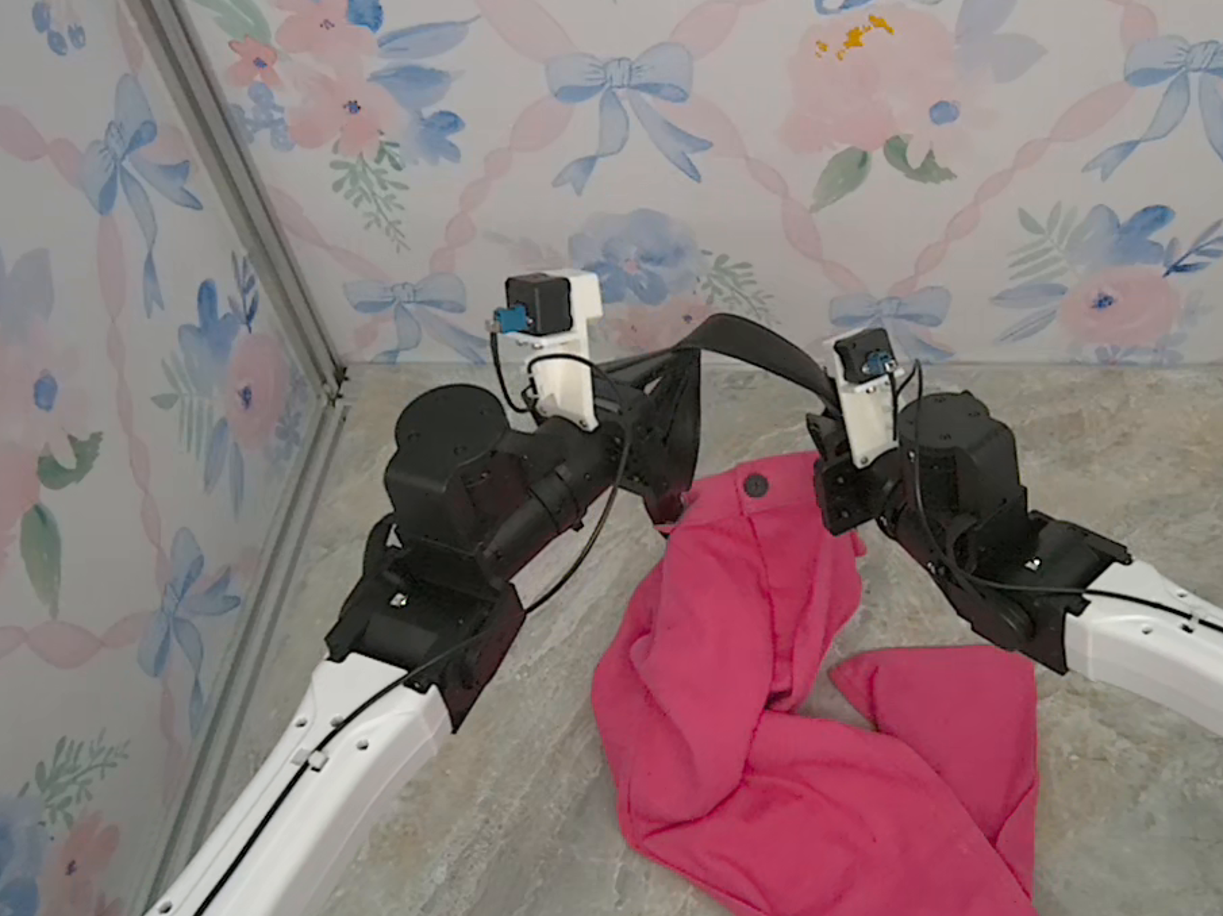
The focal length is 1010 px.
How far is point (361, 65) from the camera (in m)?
0.969
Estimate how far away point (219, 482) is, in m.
1.044
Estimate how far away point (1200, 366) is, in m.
1.253
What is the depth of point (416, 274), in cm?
116.4
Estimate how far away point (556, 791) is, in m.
0.908
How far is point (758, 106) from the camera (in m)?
1.008
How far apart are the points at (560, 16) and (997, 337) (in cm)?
62.5
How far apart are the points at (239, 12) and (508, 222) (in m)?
0.308
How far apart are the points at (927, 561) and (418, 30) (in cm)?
69.5
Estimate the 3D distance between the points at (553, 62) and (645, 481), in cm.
55.0
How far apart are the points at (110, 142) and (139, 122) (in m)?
0.059
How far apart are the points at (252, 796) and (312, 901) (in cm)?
5.5
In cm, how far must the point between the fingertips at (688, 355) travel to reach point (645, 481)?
10.9
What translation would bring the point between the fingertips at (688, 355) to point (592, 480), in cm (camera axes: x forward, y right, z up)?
-7.3, -5.3, -8.3
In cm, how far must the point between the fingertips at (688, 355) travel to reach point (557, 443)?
12.5
